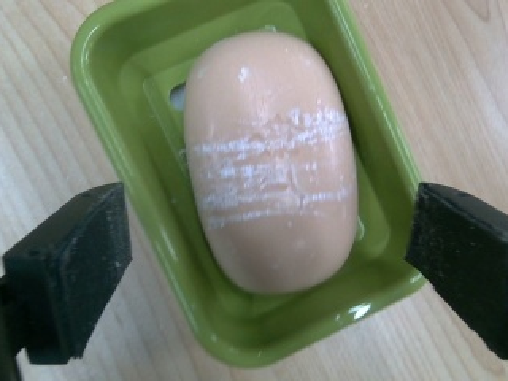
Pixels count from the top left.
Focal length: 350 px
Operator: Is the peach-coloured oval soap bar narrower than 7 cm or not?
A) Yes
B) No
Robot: A
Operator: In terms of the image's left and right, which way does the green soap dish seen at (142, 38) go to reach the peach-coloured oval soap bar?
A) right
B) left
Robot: A
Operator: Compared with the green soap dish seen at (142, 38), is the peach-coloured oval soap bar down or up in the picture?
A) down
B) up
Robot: A
